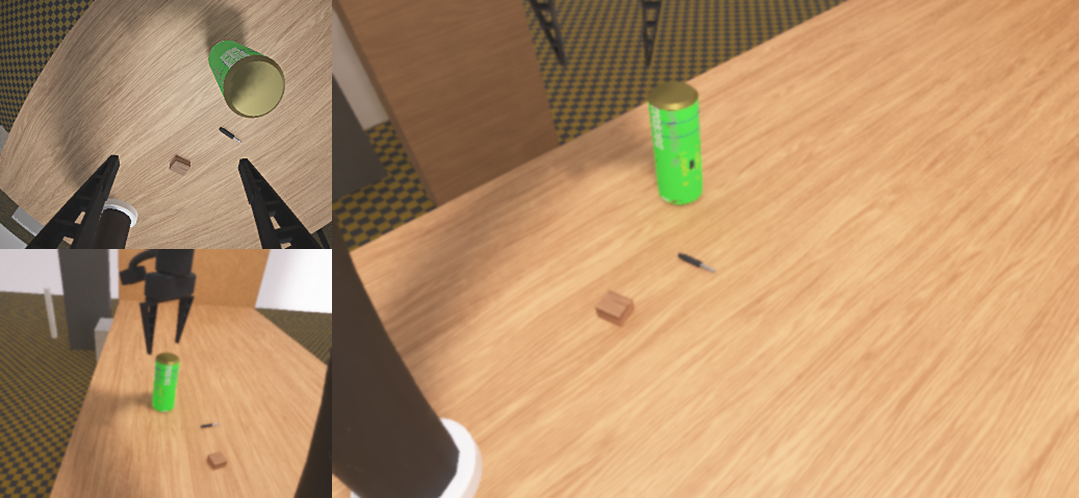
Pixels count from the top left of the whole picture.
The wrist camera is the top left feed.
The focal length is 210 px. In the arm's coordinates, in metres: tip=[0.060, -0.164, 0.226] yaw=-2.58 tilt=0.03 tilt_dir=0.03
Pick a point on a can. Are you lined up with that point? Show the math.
Can: at (247, 78)
Going straight down, the gripper lands at: (185, 79)
Error right in the picture ≈ 0.048 m
Error up in the picture ≈ 0.039 m
Picture right, in the arm's axes = (cos(yaw), sin(yaw)) = (cos(-2.58), sin(-2.58)) = (-0.846, -0.533)
Picture up, in the arm's axes = (-sin(yaw), cos(yaw)) = (0.533, -0.846)
Move = error right × picture right + error up × picture up = 0.048 × (-0.846, -0.533) + 0.039 × (0.533, -0.846) = (-0.020, -0.059) m
Target = tip + move = (0.060, -0.164) + (-0.020, -0.059) = (0.040, -0.223) m
Length of the move = √((-0.020)² + (-0.059)²) = 0.062 m
Lined up (within 0.02 m)? 0.062 ≥ 0.02, so no
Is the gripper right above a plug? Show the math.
Plug: at (229, 135)
Going straight down, the gripper lands at: (185, 79)
Error right in the picture ≈ 0.073 m
Error up in the picture ≈ -0.085 m
Picture right, in the arm's axes = (cos(yaw), sin(yaw)) = (cos(-2.58), sin(-2.58)) = (-0.846, -0.533)
Picture up, in the arm's axes = (-sin(yaw), cos(yaw)) = (0.533, -0.846)
Move = error right × picture right + error up × picture up = 0.073 × (-0.846, -0.533) + (-0.085) × (0.533, -0.846) = (-0.107, 0.033) m
Target = tip + move = (0.060, -0.164) + (-0.107, 0.033) = (-0.047, -0.131) m
Length of the move = √((-0.107)² + 0.033²) = 0.112 m
Lined up (within 0.02 m)? 0.112 ≥ 0.02, so no
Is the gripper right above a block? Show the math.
Block: at (179, 166)
Going straight down, the gripper lands at: (185, 79)
Error right in the picture ≈ -0.003 m
Error up in the picture ≈ -0.142 m
Picture right, in the arm's axes = (cos(yaw), sin(yaw)) = (cos(-2.58), sin(-2.58)) = (-0.846, -0.533)
Picture up, in the arm's axes = (-sin(yaw), cos(yaw)) = (0.533, -0.846)
Move = error right × picture right + error up × picture up = -0.003 × (-0.846, -0.533) + (-0.142) × (0.533, -0.846) = (-0.073, 0.122) m
Target = tip + move = (0.060, -0.164) + (-0.073, 0.122) = (-0.013, -0.042) m
Length of the move = √((-0.073)² + 0.122²) = 0.142 m
Lined up (within 0.02 m)? 0.142 ≥ 0.02, so no
